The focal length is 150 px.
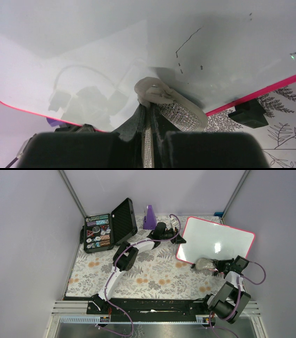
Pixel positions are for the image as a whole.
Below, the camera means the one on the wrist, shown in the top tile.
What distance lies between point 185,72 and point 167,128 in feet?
0.20

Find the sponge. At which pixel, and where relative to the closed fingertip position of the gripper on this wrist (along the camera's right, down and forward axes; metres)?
(178, 113), offset (0.029, 0.009, -0.002)

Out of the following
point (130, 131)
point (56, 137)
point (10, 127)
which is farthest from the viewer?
point (10, 127)

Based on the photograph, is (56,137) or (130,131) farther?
(130,131)

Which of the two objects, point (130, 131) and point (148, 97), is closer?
point (130, 131)

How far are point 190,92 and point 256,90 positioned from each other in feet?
0.18

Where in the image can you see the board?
(104, 42)

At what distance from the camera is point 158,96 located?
0.445ft

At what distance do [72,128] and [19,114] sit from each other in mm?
431

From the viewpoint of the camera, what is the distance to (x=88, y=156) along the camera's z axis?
0.03m

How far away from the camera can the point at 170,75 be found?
137 millimetres

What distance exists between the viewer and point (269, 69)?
105 millimetres

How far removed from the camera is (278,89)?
0.391 feet

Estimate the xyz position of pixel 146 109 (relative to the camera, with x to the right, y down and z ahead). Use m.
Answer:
(-0.002, 0.019, 0.122)

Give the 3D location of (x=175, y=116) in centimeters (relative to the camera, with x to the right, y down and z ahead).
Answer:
(2.6, 3.1, 15.0)

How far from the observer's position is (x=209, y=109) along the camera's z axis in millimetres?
159

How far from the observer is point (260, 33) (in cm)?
8.9

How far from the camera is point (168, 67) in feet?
0.43

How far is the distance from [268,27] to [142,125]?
9.1 centimetres
